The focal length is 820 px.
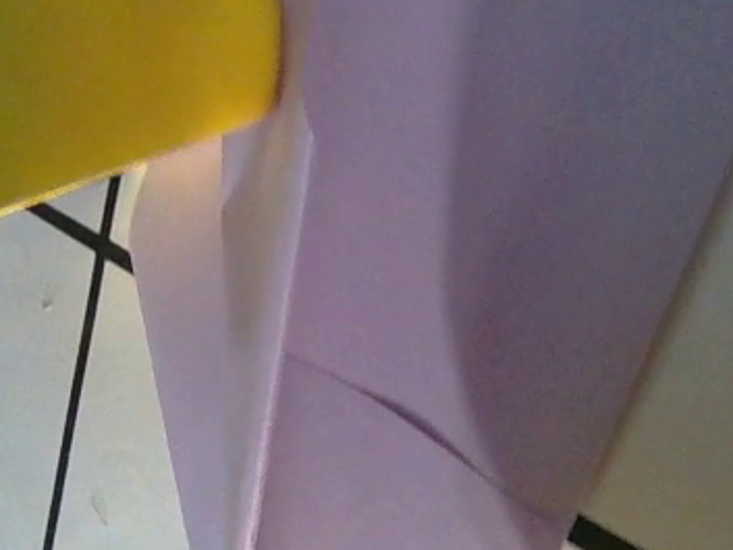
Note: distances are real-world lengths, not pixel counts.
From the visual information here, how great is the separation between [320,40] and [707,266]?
63 mm

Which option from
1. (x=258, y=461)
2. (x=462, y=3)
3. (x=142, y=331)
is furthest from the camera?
(x=142, y=331)

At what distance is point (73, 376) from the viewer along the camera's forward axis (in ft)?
0.547

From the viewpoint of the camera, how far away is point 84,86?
0.237 ft

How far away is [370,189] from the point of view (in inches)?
4.53

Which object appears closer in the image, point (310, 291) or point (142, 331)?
point (310, 291)

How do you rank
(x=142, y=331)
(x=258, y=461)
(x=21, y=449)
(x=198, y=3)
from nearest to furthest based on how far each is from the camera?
(x=198, y=3) < (x=258, y=461) < (x=142, y=331) < (x=21, y=449)

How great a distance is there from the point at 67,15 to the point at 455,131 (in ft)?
0.171

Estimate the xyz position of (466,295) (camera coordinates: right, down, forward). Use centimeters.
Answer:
(1.2, 0.3, 10.5)

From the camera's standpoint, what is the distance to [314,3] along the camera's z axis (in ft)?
0.404

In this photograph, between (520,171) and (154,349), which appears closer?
(520,171)

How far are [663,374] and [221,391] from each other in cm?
7.3

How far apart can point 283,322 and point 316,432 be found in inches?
0.70

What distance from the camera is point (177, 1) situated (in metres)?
0.081

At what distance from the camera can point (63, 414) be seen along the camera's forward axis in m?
0.169

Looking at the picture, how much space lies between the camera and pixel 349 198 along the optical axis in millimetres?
118

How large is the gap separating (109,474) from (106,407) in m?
0.013

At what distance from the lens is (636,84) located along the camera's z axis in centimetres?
9.2

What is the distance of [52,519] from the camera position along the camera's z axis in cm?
17.2

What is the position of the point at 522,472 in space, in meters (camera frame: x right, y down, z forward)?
(0.018, 0.024, 0.099)

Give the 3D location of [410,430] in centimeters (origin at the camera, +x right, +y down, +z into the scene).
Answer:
(0.6, 2.1, 11.0)

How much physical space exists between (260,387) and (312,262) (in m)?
0.022

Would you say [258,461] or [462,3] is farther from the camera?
[258,461]
